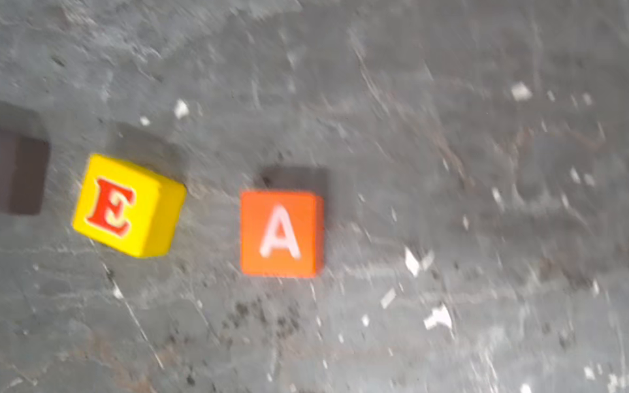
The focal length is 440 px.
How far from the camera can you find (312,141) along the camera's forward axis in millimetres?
187

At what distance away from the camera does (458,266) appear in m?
0.17

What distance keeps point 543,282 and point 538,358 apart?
0.03 m

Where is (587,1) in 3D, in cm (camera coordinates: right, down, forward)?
(10.5, -7.0, 16.3)

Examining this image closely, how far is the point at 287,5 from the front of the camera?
19.3cm

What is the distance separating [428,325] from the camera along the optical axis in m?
0.17

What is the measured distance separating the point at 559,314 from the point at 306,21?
0.15m

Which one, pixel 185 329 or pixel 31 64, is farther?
pixel 31 64

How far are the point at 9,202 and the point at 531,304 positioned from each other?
0.21 meters

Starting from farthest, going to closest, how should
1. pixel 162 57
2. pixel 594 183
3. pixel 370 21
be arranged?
pixel 162 57 → pixel 370 21 → pixel 594 183

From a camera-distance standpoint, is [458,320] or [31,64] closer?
[458,320]

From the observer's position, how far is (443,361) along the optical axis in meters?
0.17

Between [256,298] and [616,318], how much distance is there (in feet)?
0.49

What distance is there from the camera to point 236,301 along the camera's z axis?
7.56 inches

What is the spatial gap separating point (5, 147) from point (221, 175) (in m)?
0.08

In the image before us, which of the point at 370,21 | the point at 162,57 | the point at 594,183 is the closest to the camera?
the point at 594,183

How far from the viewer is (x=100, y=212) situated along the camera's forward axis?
18.6 centimetres

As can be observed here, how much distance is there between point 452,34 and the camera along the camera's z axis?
0.17 meters

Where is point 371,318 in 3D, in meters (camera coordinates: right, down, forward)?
(0.024, 0.047, 0.177)

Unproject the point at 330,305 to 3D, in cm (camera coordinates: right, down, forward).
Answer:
(0.7, 4.2, 18.2)

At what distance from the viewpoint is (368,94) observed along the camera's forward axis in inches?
7.18

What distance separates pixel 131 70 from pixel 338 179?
93 mm
